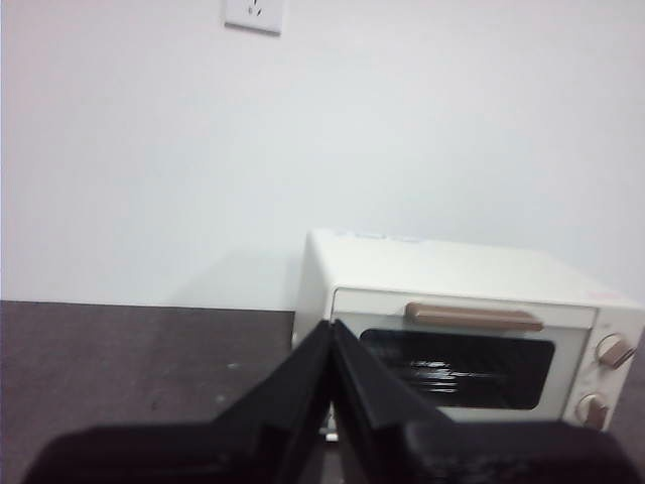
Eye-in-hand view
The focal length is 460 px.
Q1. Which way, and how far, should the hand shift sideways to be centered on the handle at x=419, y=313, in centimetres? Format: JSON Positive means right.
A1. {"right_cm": 8.5}

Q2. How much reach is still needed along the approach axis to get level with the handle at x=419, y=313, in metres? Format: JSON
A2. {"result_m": 0.282}

